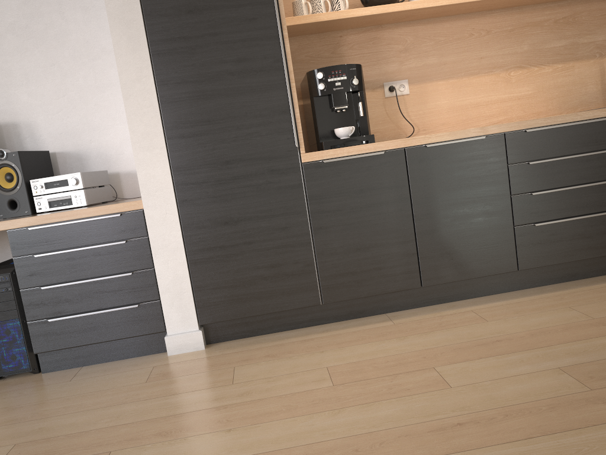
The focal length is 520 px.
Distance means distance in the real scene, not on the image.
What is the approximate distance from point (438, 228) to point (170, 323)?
1368 millimetres

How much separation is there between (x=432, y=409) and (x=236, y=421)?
2.10 feet

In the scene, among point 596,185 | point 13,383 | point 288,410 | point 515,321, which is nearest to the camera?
point 288,410

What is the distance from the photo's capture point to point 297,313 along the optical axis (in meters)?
2.60

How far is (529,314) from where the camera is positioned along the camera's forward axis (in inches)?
91.4

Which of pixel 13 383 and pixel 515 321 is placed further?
pixel 13 383

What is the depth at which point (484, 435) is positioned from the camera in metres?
1.45

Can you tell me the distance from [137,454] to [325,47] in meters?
2.30

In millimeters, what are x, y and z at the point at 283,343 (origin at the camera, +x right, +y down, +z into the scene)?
(-92, 538, 2427)

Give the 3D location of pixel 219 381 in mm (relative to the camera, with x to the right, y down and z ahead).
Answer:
(-333, 615, 2102)

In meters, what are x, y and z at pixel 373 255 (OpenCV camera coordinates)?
(0.34, 0.14, 2.55)

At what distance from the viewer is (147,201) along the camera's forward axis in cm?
242

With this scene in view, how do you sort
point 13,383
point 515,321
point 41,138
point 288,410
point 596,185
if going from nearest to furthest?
point 288,410, point 515,321, point 13,383, point 596,185, point 41,138

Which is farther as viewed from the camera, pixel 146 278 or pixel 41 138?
pixel 41 138

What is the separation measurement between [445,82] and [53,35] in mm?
2218

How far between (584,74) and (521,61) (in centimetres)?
41

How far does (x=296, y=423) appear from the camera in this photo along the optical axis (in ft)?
5.48

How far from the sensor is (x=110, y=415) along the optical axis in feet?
6.37

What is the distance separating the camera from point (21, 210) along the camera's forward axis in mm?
2687

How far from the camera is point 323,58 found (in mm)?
3005

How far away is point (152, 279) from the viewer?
2.47 meters

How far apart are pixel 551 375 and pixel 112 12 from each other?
227 centimetres

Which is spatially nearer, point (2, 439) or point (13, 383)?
point (2, 439)
